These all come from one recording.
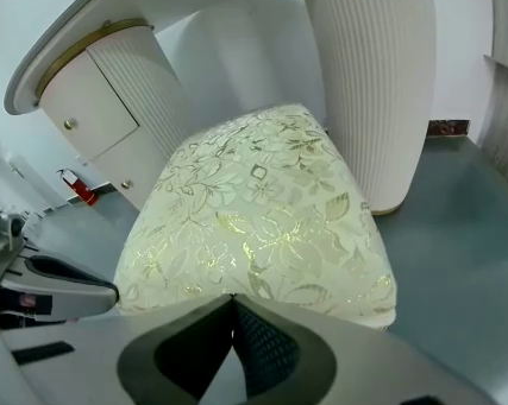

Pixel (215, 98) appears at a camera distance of 75.1 centimeters.
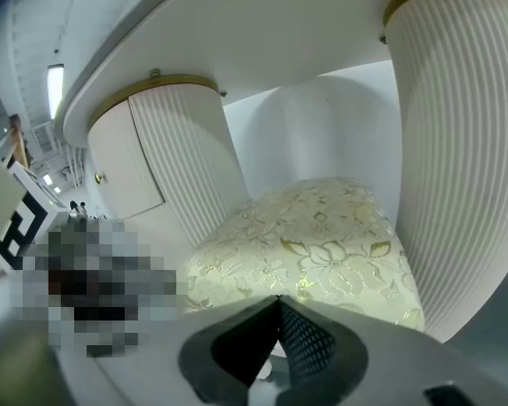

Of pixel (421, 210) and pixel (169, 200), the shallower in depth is pixel (421, 210).
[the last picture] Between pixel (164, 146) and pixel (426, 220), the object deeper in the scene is pixel (164, 146).
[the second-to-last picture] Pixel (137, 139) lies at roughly 38.5 centimeters from the camera.
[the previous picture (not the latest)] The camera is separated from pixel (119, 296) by 13.1 centimeters.
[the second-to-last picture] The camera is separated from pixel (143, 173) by 44.1 centimeters.
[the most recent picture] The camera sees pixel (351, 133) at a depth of 46.7 centimeters.
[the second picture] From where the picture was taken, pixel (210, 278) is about 14.1 centimeters away.
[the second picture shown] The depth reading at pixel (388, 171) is 43.8 centimeters.
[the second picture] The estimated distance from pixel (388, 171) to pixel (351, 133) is 19.6 centimeters.
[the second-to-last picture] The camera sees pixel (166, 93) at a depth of 39.9 centimeters.
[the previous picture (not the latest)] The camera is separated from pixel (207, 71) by 66.1 centimeters.
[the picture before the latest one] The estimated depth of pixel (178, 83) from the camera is 46.2 centimeters.
